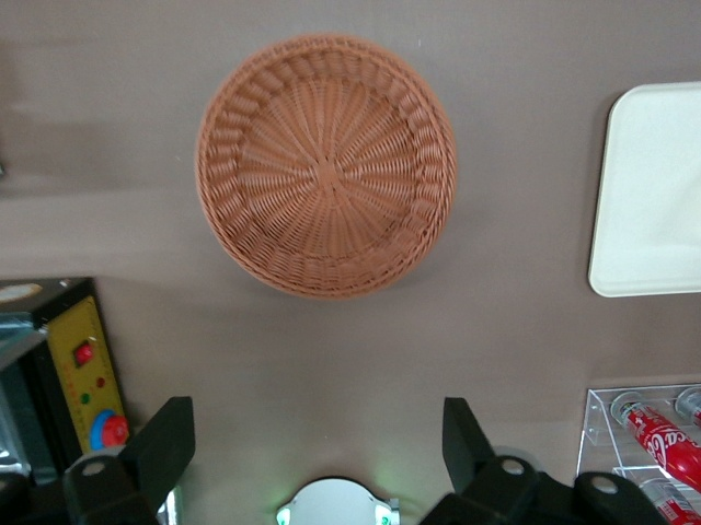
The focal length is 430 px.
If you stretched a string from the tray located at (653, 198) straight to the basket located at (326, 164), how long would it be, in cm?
42 centimeters
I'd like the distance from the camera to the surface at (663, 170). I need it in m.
0.52 meters
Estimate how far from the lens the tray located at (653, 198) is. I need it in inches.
21 inches
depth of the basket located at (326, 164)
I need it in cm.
52 centimeters
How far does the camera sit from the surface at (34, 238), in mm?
553 millimeters
